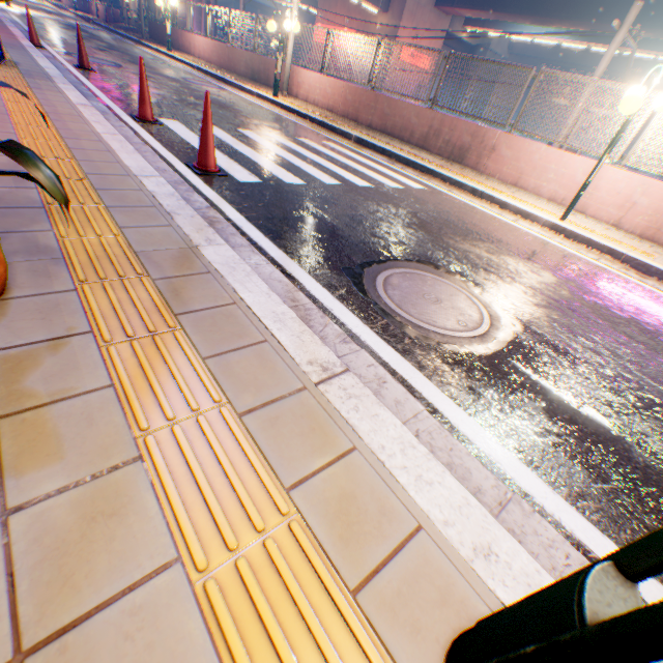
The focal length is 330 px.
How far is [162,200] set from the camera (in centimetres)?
270

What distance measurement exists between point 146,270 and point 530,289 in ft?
12.3

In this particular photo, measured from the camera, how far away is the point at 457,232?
15.7ft

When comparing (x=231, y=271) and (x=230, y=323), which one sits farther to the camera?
(x=231, y=271)

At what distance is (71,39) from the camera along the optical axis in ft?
42.4

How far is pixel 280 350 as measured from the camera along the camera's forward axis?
1642 mm

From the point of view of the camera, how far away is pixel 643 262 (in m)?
5.28

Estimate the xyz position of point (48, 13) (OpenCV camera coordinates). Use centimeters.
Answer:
(-1910, -2140, 2234)

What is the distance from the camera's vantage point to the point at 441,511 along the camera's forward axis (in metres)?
1.19

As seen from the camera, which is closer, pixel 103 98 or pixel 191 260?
pixel 191 260

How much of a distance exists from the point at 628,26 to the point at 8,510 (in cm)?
1255

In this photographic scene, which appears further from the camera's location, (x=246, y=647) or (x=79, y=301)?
(x=79, y=301)

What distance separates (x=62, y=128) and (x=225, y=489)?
4.40m

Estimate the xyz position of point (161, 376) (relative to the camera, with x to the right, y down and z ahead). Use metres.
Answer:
(-0.69, 0.18, 1.35)

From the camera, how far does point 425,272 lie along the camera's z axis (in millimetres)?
3367

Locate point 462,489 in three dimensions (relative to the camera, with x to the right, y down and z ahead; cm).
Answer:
(50, 61, 128)

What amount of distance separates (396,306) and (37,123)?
13.6ft

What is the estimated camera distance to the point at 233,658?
0.78m

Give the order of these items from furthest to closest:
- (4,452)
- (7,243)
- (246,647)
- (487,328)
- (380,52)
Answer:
(380,52) → (487,328) → (7,243) → (4,452) → (246,647)

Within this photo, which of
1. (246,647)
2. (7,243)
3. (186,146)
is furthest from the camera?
(186,146)

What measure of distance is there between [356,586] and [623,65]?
56.0 meters

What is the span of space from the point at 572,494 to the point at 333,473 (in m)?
1.31

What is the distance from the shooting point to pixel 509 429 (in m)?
1.90
